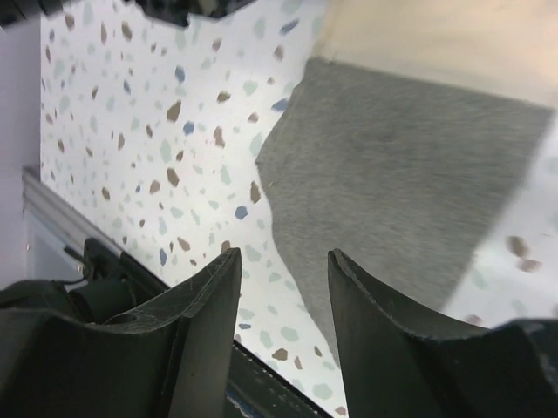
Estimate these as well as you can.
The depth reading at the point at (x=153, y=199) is 38.8 cm.
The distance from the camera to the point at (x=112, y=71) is 38.3 cm.
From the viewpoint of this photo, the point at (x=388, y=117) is 23.3 cm away.
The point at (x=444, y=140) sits 21.6 cm from the camera.
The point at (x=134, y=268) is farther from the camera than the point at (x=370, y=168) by 18.0 cm.
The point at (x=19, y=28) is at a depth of 44.4 cm.
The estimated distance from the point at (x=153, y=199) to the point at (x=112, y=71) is 15.1 cm.
